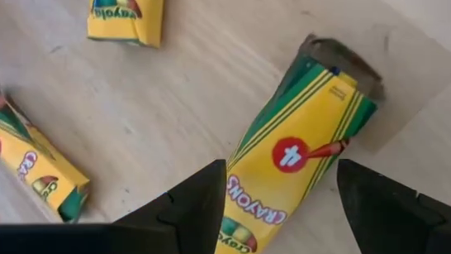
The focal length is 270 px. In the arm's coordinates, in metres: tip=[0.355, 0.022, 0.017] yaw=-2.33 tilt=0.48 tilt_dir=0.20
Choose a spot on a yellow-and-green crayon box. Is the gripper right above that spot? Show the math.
Yellow-and-green crayon box: pixel (278, 164)
Going straight down, the gripper lands at: (282, 170)
Offset right in the picture ≈ 0.000 m
Offset up in the picture ≈ 0.004 m
Picture right, in the arm's axes = (cos(yaw), sin(yaw)) = (cos(-2.33), sin(-2.33)) = (-0.688, -0.725)
Picture up, in the arm's axes = (-sin(yaw), cos(yaw)) = (0.725, -0.688)
Move = offset right * picture right + offset up * picture up = 0.000 * (-0.688, -0.725) + 0.004 * (0.725, -0.688) = (0.003, -0.003) m
Goal = tip + move = (0.355, 0.022) + (0.003, -0.003) = (0.358, 0.019) m
Distance to move = sqrt(0.003^2 + (-0.003)^2) = 0.004 m
Lined up (within 0.02 m)? 0.004 < 0.02, so yes
